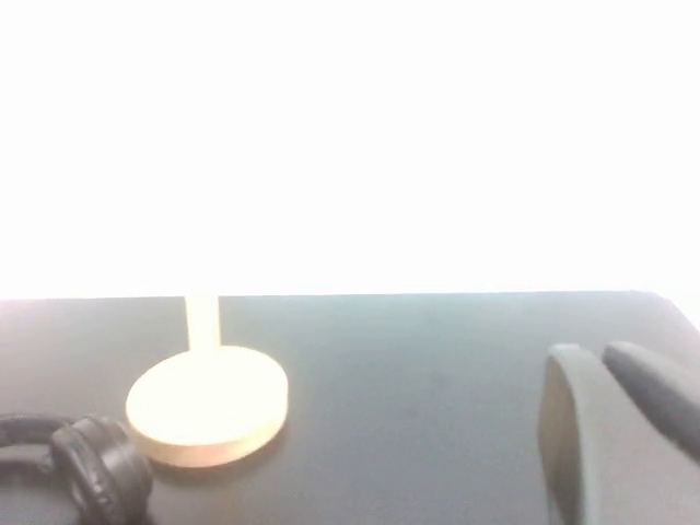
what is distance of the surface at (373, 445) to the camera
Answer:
0.480 m
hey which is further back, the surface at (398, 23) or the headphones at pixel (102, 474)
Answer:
the surface at (398, 23)
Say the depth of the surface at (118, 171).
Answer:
0.655 m
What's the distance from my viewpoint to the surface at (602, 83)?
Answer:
0.638 m
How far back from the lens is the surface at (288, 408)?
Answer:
0.519 m
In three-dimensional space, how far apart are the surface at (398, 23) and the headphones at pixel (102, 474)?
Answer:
0.449 m
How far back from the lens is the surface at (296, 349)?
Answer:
0.595 m
